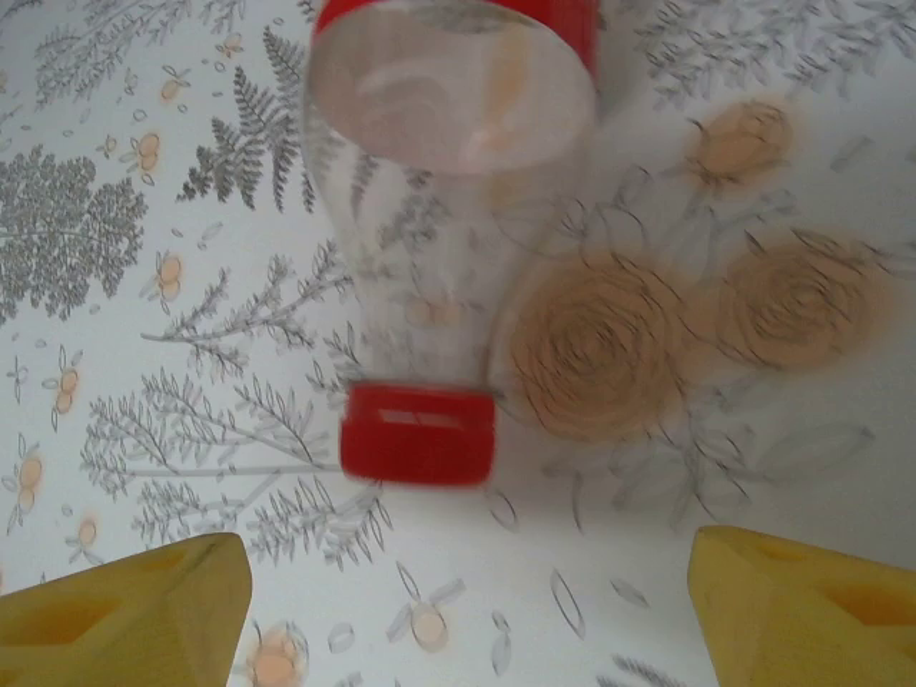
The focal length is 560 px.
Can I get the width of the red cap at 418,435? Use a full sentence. To fit around the red cap at 418,435, the fingers should spread 17 millimetres.
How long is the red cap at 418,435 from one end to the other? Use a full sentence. The estimated length of the red cap at 418,435 is 28 millimetres.
